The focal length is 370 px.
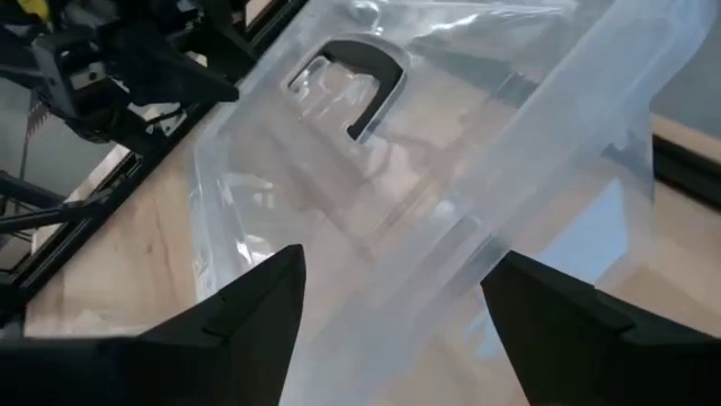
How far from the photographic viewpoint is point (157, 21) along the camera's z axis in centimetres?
27.9

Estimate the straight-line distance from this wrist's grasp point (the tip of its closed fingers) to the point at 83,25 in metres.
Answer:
0.27

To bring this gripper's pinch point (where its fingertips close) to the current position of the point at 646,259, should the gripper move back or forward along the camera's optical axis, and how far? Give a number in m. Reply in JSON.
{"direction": "forward", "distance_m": 0.130}

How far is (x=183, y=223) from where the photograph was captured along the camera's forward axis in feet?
1.69

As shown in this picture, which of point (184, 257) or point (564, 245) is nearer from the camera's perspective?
point (564, 245)

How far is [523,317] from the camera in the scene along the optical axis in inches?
3.27

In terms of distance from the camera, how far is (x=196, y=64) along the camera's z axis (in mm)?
265

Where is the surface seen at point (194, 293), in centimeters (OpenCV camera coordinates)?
(-19.9, 11.1, 43.8)

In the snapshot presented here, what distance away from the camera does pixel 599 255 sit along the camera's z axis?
24.8 centimetres

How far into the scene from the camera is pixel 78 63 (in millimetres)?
230

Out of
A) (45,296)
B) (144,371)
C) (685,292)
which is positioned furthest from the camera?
(45,296)

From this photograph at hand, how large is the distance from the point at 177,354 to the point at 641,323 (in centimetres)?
7.2

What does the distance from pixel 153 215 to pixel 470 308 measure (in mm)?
494

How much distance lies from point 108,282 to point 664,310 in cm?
64.7

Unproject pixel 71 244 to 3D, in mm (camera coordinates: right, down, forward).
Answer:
(-496, 74, 624)

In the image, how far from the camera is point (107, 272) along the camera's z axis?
0.56m

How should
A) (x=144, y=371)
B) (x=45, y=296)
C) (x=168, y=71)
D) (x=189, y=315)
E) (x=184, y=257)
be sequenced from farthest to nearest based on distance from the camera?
(x=45, y=296) > (x=184, y=257) > (x=168, y=71) > (x=189, y=315) > (x=144, y=371)

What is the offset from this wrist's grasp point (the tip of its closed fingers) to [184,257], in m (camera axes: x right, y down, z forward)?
(-0.241, 0.056, 0.370)

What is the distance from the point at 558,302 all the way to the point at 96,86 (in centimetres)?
29.7

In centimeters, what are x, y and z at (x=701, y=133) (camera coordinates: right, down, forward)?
(24.1, -4.8, 25.7)

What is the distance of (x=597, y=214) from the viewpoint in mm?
253

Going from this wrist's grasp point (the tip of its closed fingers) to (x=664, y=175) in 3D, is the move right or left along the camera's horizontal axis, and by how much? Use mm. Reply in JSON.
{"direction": "right", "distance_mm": 202}

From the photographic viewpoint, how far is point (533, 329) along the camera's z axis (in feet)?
0.26

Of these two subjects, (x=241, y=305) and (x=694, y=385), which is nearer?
(x=694, y=385)

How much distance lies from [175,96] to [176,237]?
0.29 metres

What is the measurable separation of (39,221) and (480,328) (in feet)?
2.21

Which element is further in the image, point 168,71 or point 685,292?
point 168,71
